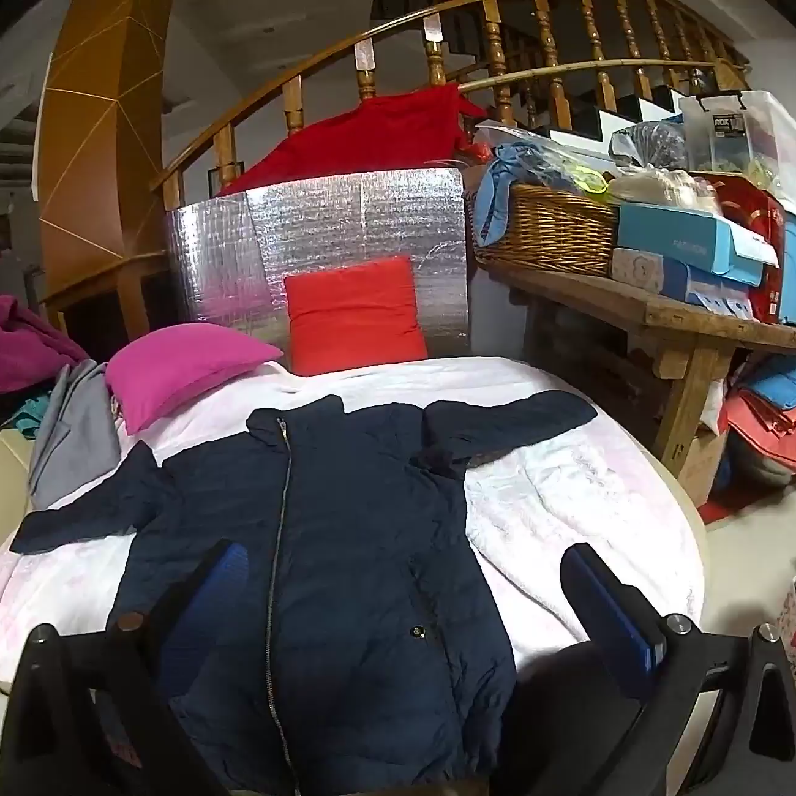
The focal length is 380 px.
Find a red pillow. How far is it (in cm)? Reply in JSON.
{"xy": [352, 316], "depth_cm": 105.8}
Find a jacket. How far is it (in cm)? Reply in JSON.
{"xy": [359, 664], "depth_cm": 29.5}
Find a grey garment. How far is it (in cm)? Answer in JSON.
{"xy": [76, 446], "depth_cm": 61.6}
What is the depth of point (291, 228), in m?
1.031
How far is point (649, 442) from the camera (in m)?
0.718
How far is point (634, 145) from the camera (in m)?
0.742
